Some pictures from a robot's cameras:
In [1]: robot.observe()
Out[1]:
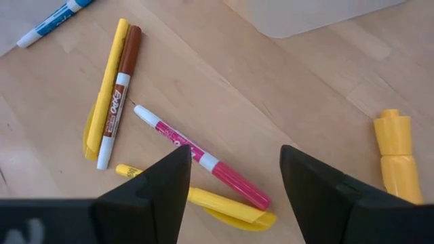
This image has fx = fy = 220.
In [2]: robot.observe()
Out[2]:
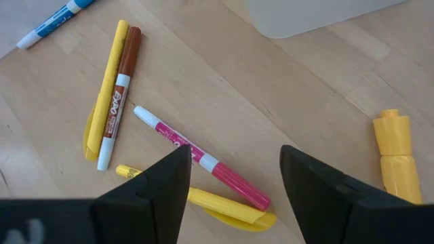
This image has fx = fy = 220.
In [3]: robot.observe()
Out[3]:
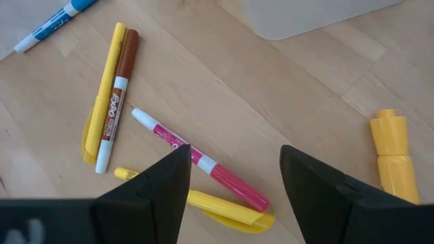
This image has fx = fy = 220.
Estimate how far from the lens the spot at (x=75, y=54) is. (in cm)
Estimated at 23.2 centimeters.
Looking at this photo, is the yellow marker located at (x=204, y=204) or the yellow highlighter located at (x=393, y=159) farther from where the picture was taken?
The yellow marker is the more distant one.
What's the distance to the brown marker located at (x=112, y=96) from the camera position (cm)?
Around 20.1 centimeters.
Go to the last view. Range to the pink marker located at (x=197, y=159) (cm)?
I'd estimate 17.1 centimeters.
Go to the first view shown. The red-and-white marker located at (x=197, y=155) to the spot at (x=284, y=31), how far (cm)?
It comes to 12.0 centimeters.
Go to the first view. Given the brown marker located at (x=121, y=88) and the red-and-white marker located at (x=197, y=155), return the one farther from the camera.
Farther: the brown marker
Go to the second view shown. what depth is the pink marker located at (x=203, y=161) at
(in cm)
That's 16.9 centimeters.
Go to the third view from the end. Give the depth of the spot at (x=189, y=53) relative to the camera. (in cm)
Close to 19.4 centimeters.
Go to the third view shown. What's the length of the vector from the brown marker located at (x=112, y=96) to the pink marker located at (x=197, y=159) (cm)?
approx 10.2 centimeters
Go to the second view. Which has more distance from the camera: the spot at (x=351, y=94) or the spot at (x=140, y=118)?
the spot at (x=140, y=118)
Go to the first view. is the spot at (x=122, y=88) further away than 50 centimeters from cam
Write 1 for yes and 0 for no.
0
